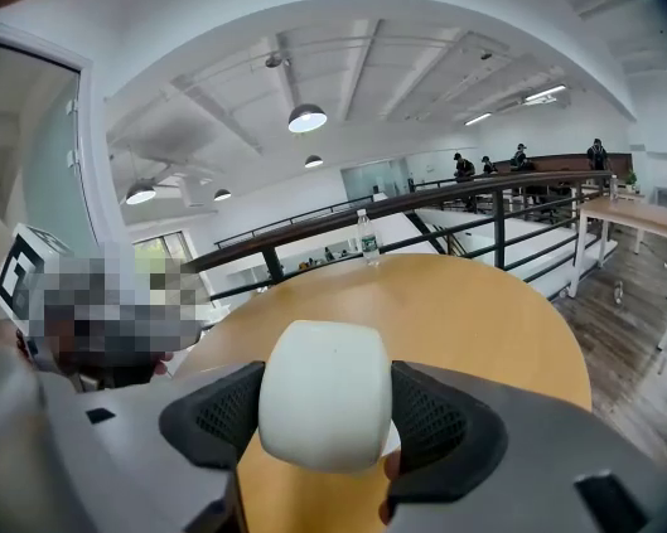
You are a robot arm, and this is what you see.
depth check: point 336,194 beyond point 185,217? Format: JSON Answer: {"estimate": true}
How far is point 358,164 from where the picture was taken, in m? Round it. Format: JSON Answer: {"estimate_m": 5.7}
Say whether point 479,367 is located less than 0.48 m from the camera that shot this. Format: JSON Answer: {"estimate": true}
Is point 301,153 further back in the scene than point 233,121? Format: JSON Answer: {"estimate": true}
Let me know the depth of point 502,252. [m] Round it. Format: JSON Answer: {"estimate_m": 1.0}
